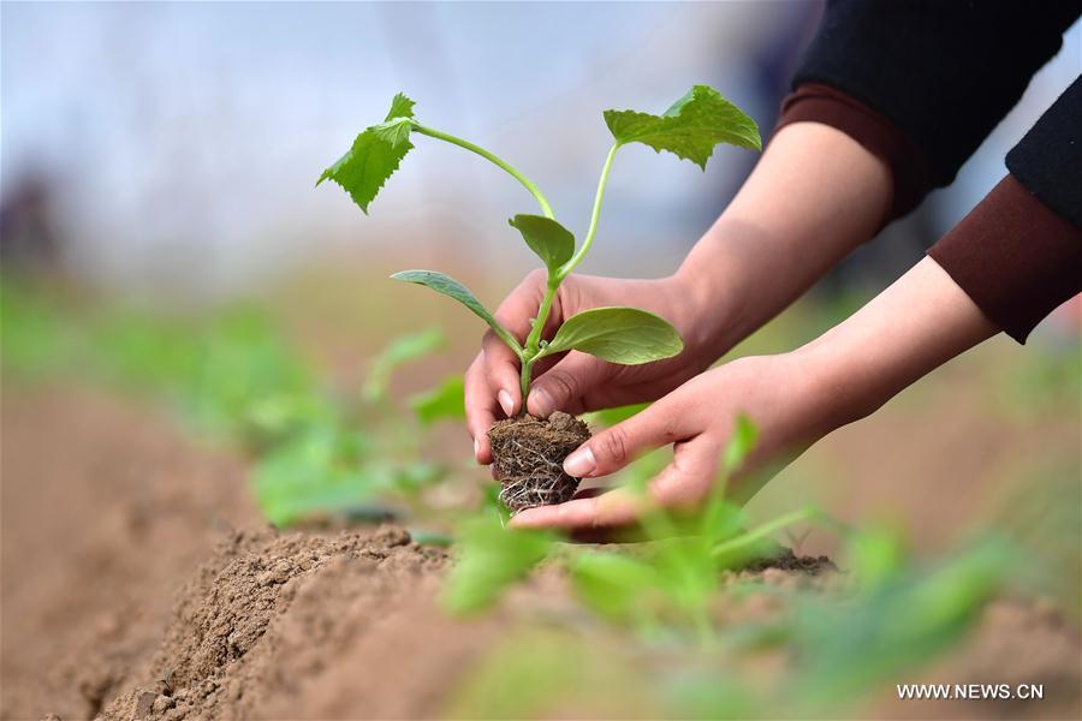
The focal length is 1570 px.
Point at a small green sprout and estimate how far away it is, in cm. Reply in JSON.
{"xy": [547, 233], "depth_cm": 69.6}
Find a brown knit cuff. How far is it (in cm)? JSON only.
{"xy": [868, 137], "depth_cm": 83.8}
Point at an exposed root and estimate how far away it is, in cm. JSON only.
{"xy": [535, 459], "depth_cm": 74.2}
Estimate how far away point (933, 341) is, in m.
0.702
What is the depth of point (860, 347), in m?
0.697
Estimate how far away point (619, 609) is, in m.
0.551
